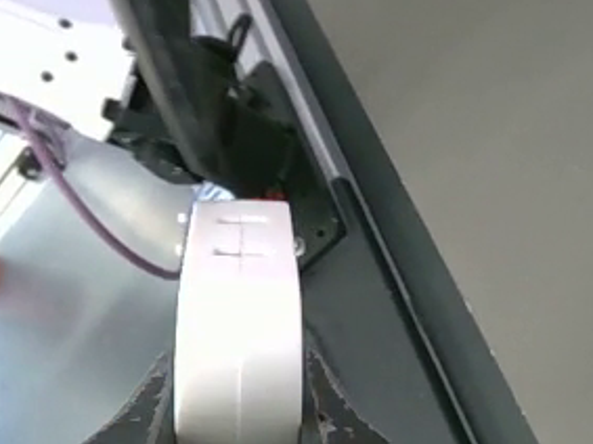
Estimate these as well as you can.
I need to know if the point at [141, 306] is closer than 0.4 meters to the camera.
No
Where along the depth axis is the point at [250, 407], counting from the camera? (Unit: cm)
10 centimeters
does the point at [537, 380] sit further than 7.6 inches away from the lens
Yes
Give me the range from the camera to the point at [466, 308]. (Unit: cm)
48 centimeters
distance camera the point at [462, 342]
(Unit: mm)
471 millimeters
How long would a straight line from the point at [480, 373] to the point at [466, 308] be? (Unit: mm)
39 millimeters
